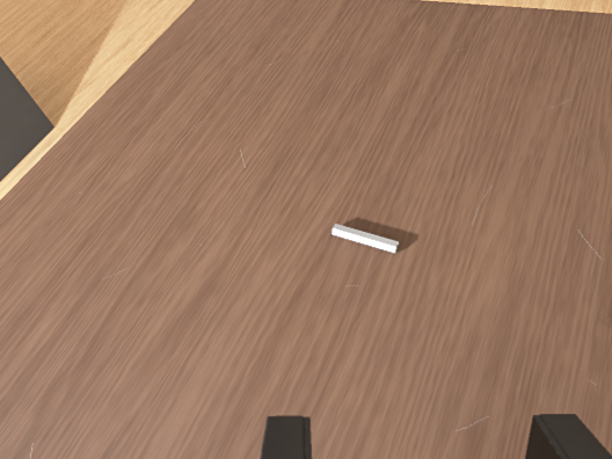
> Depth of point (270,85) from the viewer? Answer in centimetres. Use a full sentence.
The z-distance from the camera to point (270,85) is 29.7 centimetres.
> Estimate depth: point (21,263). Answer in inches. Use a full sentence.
The depth of point (21,263) is 9.7 inches.
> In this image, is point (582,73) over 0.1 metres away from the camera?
yes
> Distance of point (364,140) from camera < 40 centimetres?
yes
